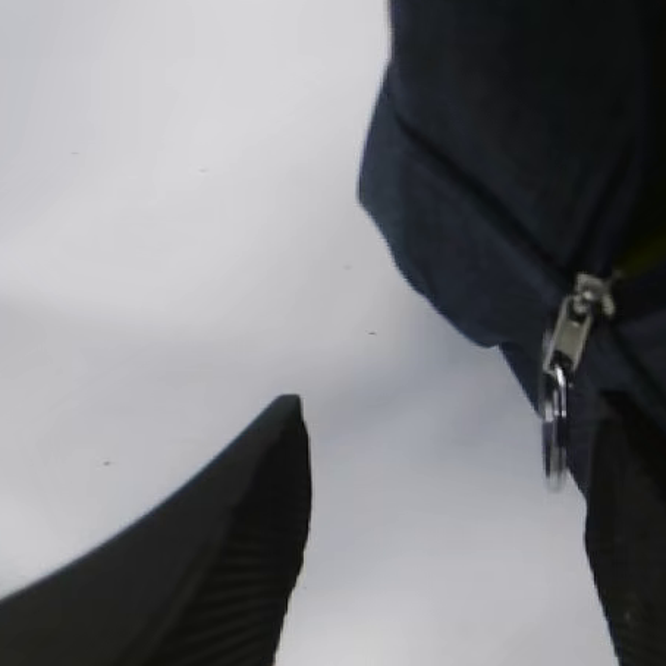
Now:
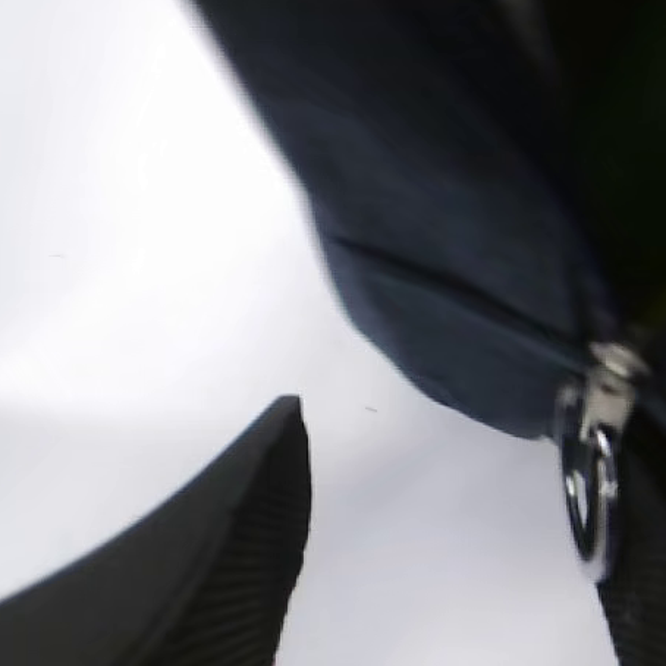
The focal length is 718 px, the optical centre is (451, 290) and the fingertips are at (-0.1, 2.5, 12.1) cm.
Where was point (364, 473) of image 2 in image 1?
[359, 393]
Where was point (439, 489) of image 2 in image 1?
[430, 414]
